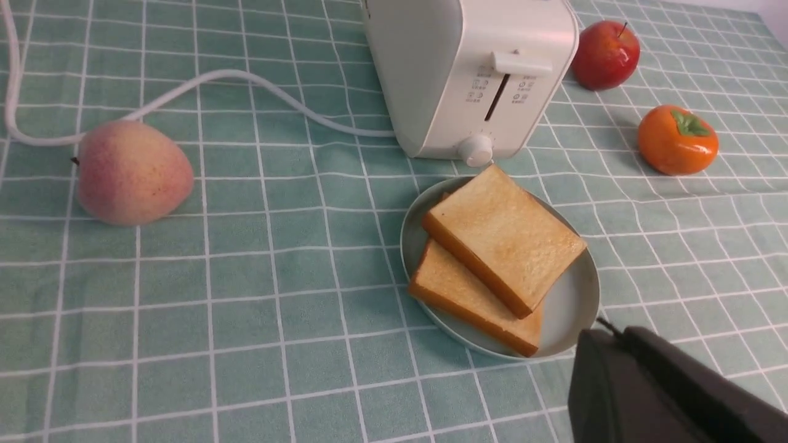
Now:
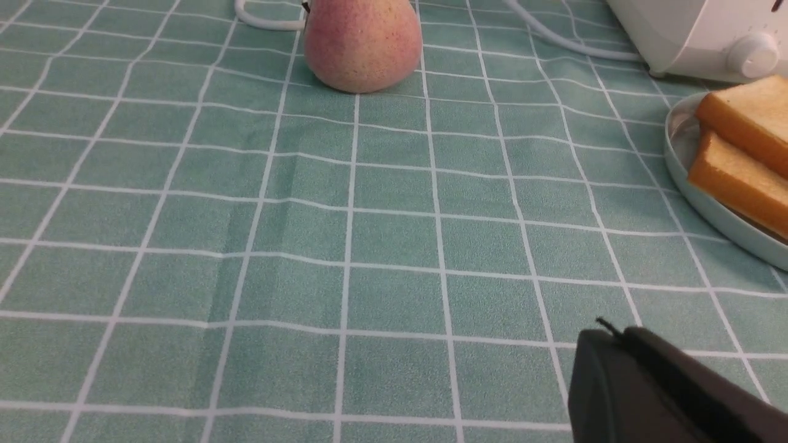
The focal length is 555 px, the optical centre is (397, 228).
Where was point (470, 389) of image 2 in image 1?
out of view
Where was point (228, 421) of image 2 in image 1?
out of view
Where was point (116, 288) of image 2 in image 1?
out of view
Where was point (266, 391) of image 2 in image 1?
out of view
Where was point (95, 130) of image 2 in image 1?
out of view
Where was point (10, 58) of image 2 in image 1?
out of view
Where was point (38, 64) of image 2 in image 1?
out of view
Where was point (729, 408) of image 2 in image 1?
on the gripper
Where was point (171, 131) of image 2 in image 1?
out of view
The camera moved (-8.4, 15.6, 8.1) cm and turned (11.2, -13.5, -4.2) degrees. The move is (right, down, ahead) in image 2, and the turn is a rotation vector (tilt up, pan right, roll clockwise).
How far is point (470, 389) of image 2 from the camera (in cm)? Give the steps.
In image 1: out of view, so can't triangulate
Estimated depth ~ 22.7 cm
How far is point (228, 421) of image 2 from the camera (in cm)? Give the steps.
In image 1: out of view, so can't triangulate
Estimated depth ~ 19.7 cm
